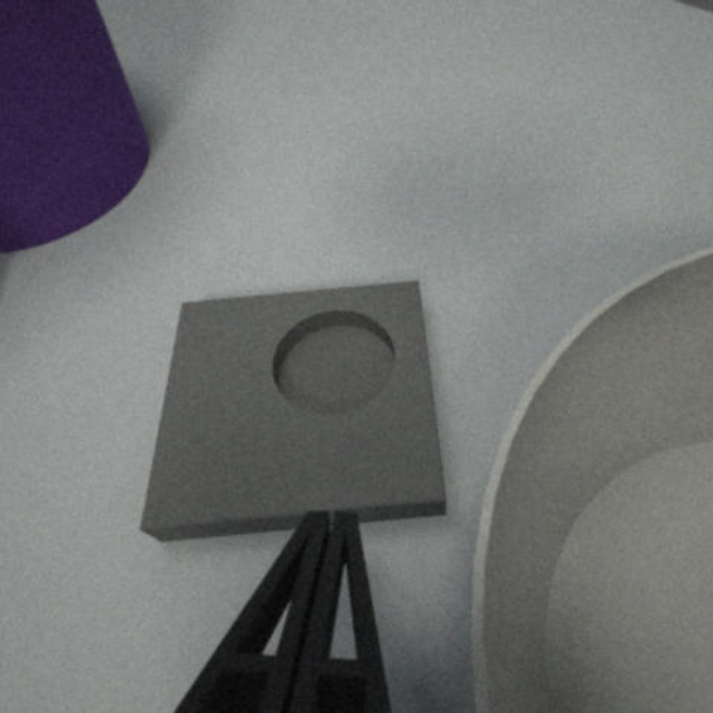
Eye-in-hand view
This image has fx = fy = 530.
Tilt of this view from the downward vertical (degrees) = 34
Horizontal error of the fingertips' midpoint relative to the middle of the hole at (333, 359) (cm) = 5.0
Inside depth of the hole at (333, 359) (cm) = 0.7
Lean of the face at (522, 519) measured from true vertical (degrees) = 20
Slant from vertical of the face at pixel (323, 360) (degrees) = 90
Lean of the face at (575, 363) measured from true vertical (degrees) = 7
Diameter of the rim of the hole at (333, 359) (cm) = 3.1
